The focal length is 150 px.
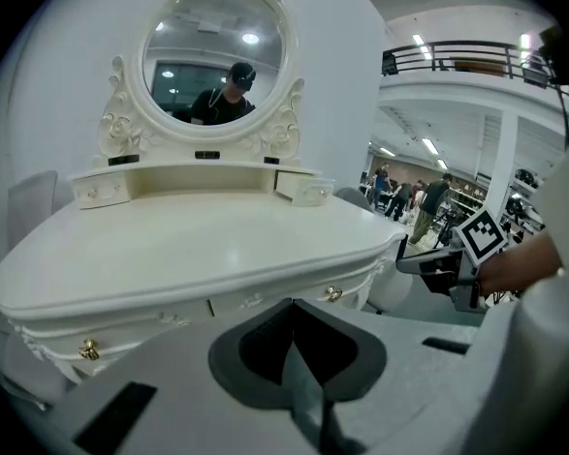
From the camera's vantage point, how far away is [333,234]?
0.260m

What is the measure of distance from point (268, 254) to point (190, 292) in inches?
3.86

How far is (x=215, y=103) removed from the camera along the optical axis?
0.352 m

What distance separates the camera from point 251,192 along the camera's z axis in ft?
1.467

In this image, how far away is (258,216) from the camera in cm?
28.6

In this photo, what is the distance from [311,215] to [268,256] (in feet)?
0.605

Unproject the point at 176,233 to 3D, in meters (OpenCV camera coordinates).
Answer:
(-0.161, 0.009, 0.191)

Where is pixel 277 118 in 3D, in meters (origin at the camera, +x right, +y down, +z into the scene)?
(-0.025, -0.371, 0.429)

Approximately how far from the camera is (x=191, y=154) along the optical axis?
35.9cm

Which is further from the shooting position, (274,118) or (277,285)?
(274,118)

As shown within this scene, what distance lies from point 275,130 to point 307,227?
1.254 feet

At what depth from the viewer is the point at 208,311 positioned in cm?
16.6

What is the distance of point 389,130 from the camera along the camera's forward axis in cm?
305.8

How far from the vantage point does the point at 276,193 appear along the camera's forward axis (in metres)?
0.450

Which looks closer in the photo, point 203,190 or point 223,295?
point 223,295

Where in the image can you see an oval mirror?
[215,46]

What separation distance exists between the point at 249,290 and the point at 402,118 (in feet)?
14.422

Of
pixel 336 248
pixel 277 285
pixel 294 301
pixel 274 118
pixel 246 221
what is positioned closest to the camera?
pixel 294 301
